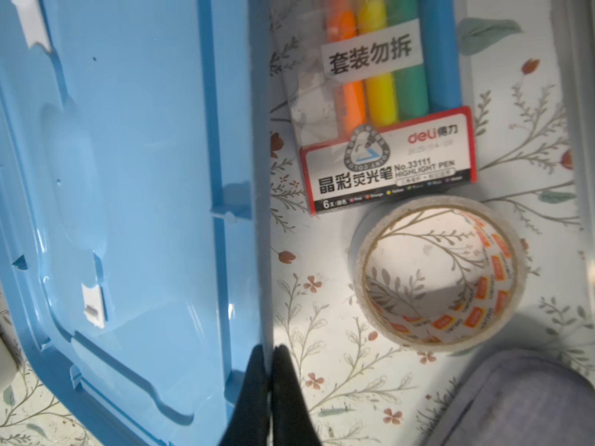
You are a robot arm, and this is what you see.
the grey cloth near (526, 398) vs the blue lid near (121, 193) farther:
grey cloth
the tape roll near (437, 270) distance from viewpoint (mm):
177
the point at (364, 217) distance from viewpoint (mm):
172
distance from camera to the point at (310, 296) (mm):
186
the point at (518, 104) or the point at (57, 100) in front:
point at (57, 100)
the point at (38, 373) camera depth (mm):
184
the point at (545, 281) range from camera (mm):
174
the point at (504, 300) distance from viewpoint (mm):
154
